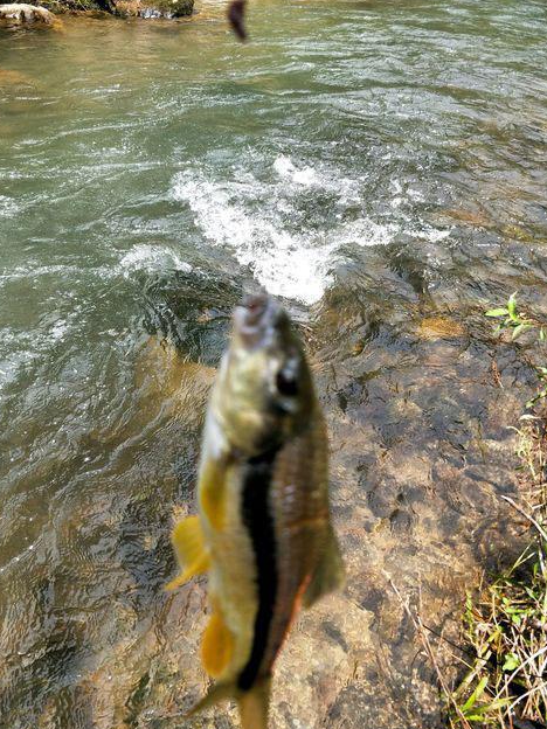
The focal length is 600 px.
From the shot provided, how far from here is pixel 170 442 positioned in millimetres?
3696

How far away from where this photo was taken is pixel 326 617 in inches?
113

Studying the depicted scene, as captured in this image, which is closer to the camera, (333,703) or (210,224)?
(333,703)

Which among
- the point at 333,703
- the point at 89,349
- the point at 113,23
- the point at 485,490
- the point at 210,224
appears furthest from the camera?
the point at 113,23

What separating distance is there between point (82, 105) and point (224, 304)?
5131 mm

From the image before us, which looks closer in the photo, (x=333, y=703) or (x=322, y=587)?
(x=322, y=587)

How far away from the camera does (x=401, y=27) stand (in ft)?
39.4

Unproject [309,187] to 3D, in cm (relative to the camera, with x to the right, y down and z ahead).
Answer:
(38, -190, 638)

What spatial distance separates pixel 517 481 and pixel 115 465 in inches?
92.6

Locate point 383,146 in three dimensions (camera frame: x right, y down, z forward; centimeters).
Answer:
(136, -269, 730)

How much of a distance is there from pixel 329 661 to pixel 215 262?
350cm

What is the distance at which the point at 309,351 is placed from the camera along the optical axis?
4366 millimetres

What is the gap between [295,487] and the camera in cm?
106

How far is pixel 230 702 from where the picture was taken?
2626 millimetres

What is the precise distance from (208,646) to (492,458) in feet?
9.19

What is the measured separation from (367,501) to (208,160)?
4930 mm

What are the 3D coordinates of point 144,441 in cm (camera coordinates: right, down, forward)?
(-80, 47, 370)

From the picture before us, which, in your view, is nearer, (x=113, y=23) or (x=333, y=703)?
(x=333, y=703)

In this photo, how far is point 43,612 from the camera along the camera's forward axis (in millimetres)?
2882

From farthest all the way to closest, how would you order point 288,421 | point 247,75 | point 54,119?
1. point 247,75
2. point 54,119
3. point 288,421

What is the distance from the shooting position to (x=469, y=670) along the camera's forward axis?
271cm

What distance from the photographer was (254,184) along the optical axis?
21.2ft

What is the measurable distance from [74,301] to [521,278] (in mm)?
3745
